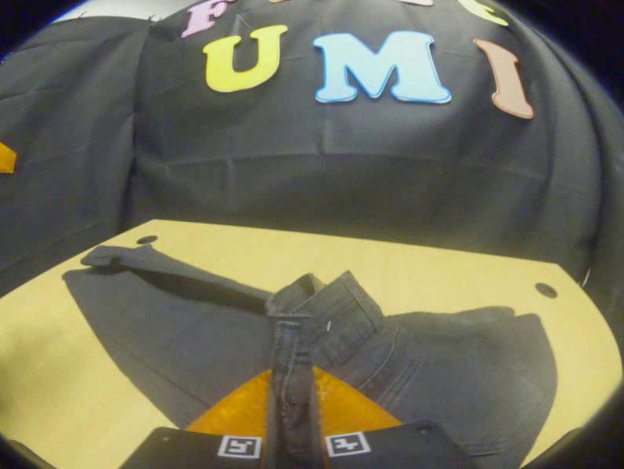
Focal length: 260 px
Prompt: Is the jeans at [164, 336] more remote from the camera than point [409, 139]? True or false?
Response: false

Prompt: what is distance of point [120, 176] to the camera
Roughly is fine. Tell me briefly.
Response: Approximately 75 cm.

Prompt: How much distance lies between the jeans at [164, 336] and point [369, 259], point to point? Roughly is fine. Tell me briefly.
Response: Close to 34 cm.

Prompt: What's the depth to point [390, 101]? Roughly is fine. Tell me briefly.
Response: Approximately 51 cm.

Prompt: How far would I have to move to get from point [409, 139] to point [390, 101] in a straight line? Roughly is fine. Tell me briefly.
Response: Approximately 12 cm.

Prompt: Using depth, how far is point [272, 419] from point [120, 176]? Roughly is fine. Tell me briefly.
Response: Approximately 106 cm.

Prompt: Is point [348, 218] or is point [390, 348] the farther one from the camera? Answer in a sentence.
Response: Point [348, 218] sits farther back.

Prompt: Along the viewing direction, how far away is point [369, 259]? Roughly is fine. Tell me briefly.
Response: 42 cm or so.

